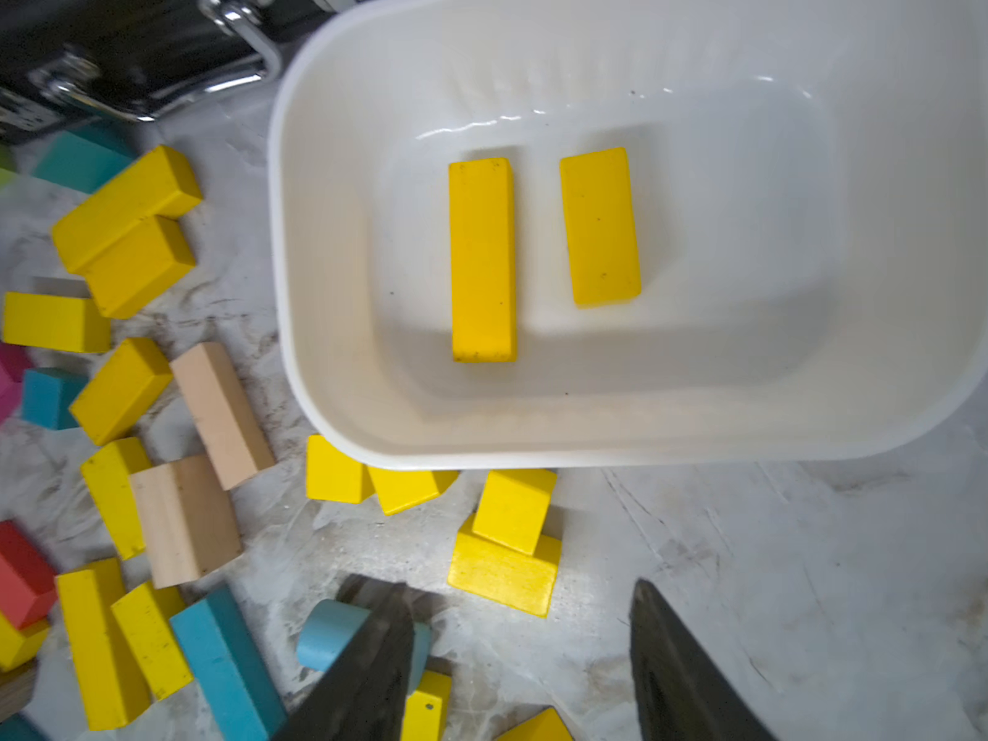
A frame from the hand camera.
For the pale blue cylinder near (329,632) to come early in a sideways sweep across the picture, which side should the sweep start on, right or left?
left
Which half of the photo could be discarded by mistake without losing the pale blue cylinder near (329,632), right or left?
right
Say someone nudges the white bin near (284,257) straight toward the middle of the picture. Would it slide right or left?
right
